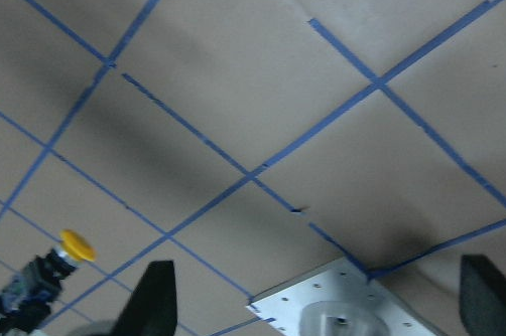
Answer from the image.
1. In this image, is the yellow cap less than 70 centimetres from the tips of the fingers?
Yes
